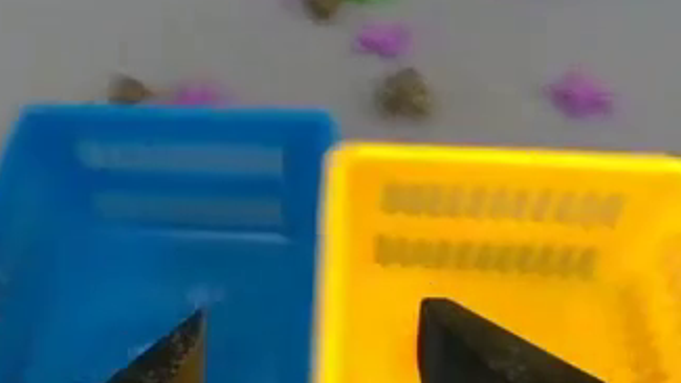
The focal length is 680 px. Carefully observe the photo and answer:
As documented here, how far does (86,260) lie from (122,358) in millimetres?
46

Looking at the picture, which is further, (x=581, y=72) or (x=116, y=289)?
(x=581, y=72)

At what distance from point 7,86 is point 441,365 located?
0.297 metres

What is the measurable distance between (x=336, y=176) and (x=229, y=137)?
0.047 m

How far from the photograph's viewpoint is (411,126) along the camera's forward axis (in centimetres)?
31.1

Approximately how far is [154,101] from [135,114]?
3.50 inches

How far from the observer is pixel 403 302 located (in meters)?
0.248

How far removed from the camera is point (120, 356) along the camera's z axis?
23.0cm

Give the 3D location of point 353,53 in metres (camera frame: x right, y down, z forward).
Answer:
(0.005, -0.068, 0.343)

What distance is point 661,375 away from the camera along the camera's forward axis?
0.727ft

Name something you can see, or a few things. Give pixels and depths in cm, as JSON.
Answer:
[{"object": "blue basket", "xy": [101, 294], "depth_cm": 24.5}]

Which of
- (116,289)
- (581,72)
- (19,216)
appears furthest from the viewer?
(581,72)

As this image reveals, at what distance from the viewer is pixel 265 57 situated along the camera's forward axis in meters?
0.339

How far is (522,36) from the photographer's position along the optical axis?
1.160ft

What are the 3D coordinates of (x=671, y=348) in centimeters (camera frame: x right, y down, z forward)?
(9.8, 4.8, 21.9)

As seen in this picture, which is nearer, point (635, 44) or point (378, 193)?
point (378, 193)

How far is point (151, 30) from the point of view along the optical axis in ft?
1.148

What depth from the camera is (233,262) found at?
0.258m
